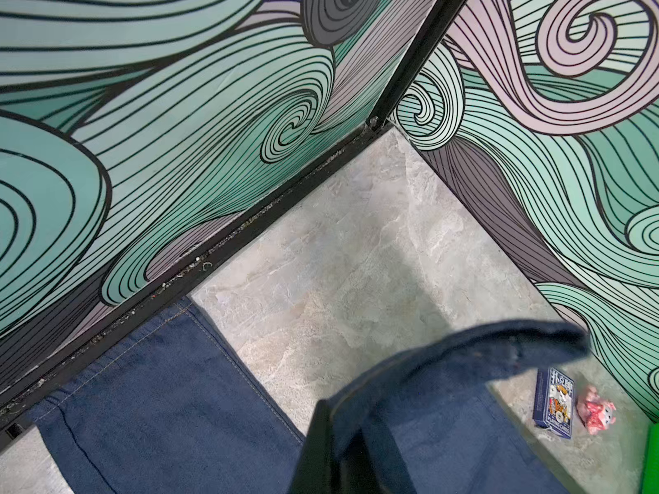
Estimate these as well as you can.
Prompt: Tell me if the pink toy is wider than 3 cm.
Response: Yes

Prompt: Estimate the camera's range to the pink toy. Measure in centimetres. Round it.
Response: 45

